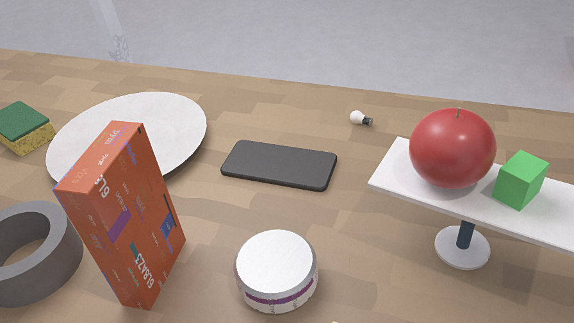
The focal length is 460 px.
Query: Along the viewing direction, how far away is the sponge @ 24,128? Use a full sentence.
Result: The estimated depth of the sponge @ 24,128 from the camera is 678 mm.
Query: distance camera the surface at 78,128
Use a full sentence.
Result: The surface at 78,128 has a depth from the camera of 703 mm.
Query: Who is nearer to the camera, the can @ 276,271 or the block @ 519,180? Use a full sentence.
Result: Of the can @ 276,271 and the block @ 519,180, nearest the camera position is the block.
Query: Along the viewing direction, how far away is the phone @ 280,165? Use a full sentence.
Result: The photo places the phone @ 280,165 at a depth of 607 mm.
